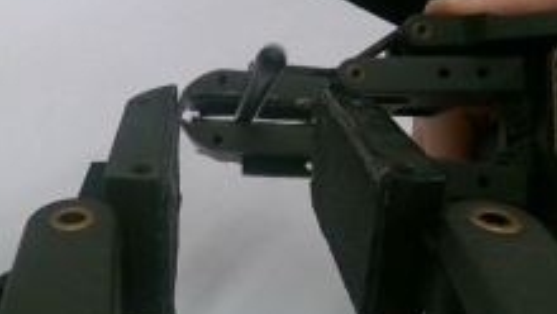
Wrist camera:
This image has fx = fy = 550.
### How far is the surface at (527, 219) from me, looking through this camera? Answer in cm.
7.8 centimetres

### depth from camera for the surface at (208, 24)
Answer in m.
0.444 metres

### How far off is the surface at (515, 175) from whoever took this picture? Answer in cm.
15.3 centimetres

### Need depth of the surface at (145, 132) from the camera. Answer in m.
0.090 metres

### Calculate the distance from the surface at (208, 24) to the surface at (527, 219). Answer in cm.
39.4 centimetres

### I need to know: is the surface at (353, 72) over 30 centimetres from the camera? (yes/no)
No

